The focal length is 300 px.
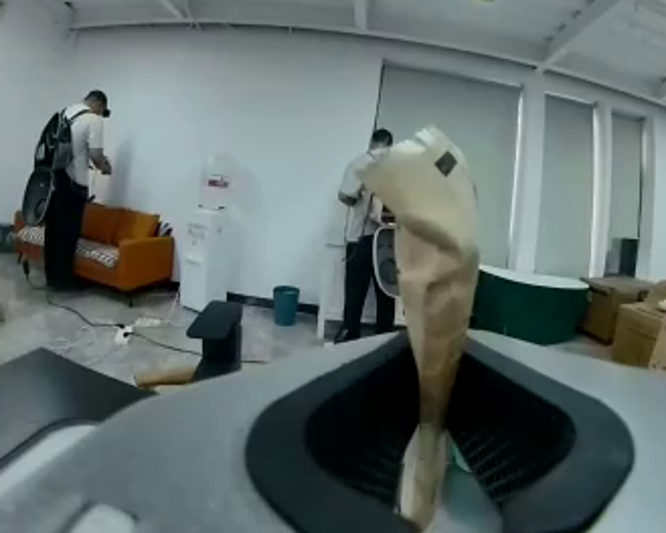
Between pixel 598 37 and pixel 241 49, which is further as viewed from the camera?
pixel 241 49

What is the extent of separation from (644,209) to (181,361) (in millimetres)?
4843

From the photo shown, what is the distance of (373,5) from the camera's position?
2.166m

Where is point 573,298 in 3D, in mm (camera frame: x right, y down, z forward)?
(2045, 405, 2195)

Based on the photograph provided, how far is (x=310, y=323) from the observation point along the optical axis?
2.810 meters

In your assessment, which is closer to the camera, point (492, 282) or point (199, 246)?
point (492, 282)

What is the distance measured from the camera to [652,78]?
1.795m

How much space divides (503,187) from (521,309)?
52.22 inches

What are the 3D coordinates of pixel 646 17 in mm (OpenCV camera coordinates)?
(2474, -1941, 1062)

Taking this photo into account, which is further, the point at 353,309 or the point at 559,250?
the point at 559,250

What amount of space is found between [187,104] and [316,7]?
5.403 feet

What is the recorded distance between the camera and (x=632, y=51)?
1552mm

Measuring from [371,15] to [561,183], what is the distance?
8.926ft

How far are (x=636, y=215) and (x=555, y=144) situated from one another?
1.527 meters

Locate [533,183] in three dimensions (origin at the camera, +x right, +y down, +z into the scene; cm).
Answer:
(201.4, -78.0, 257.9)

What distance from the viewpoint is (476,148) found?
106.90 inches

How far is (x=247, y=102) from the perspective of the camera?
282.1 centimetres

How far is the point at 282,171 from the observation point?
2.886 m

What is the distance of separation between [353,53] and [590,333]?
3.676m

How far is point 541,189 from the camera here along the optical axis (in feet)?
8.470

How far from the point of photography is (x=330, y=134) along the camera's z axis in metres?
2.786
